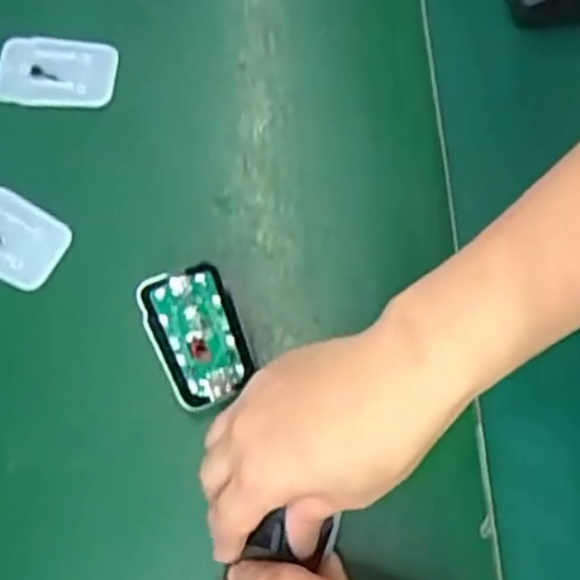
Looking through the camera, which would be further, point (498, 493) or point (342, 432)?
point (498, 493)

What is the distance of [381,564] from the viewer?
15.39 inches

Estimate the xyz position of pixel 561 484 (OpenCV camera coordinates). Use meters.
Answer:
(0.138, 0.099, 0.386)

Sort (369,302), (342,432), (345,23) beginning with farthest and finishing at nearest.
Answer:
(345,23) → (369,302) → (342,432)

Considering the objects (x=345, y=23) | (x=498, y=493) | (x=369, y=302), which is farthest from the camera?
(x=345, y=23)

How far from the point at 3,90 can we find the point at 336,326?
0.780ft

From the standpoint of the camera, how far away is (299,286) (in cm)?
42.6

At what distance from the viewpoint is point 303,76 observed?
470mm

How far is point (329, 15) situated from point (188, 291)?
0.211 meters

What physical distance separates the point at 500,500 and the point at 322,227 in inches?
6.91

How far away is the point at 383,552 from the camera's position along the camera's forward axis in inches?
15.51

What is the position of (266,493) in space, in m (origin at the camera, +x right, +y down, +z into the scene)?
(-0.009, 0.080, 0.304)

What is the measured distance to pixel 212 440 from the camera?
35.4cm

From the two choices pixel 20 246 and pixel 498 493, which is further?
pixel 20 246

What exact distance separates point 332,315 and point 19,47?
0.251 metres

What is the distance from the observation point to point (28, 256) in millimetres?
437

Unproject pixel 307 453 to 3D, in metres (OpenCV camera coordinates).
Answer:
(0.007, 0.063, 0.295)

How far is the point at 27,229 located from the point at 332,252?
17.0 centimetres

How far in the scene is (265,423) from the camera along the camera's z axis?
0.306 metres

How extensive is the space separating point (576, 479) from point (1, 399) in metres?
0.472

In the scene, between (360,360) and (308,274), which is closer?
(360,360)

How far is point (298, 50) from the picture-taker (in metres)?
0.472

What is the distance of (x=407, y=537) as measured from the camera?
398 mm
